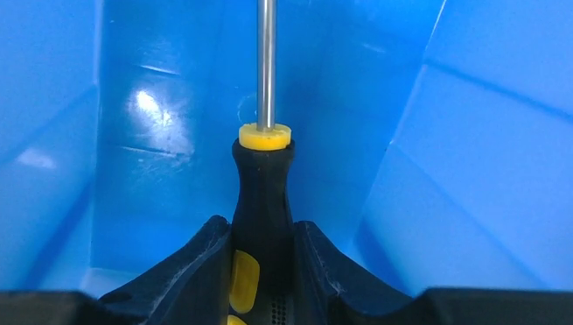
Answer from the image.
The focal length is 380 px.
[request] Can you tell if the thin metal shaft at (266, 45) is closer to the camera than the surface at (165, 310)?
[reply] No
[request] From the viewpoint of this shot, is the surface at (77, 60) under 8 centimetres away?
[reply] No
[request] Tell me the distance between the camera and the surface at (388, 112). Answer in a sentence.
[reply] The camera is 16.9 centimetres from the surface at (388, 112).
